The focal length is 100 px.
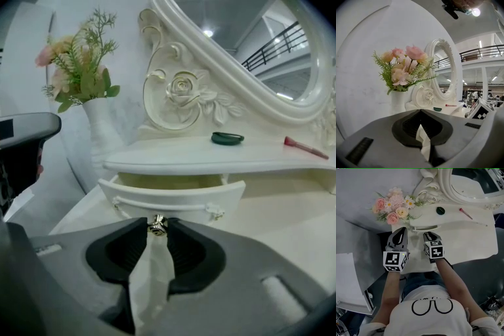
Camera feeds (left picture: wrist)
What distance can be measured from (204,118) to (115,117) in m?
0.238

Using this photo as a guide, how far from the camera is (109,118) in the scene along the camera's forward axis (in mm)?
178

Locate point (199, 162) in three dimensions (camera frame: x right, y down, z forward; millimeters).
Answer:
(32, -5, 97)

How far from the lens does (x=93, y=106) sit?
0.465ft

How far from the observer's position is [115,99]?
0.217 metres

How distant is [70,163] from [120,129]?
0.417m

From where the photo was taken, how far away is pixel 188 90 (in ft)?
0.480

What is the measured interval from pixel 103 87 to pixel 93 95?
26 mm

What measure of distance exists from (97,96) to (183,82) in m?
0.166

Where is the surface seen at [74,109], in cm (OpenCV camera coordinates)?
(-34.5, -22.1, 24.3)

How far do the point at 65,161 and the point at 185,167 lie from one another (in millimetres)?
619

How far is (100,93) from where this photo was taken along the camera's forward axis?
0.138 metres

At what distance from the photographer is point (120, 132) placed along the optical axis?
26.6cm

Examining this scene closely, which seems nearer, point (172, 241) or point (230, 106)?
point (172, 241)

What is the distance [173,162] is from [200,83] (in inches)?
6.76

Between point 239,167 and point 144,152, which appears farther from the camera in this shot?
point 144,152

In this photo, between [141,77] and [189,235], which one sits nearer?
[189,235]

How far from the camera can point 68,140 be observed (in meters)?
0.318

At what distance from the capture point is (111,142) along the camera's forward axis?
0.182 metres

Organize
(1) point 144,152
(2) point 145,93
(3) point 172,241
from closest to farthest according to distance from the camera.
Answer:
(3) point 172,241 < (1) point 144,152 < (2) point 145,93

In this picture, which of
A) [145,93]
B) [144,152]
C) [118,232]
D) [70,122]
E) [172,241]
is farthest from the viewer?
[70,122]

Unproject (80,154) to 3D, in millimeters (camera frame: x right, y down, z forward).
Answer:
(-391, -61, 345)

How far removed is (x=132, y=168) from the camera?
0.110m
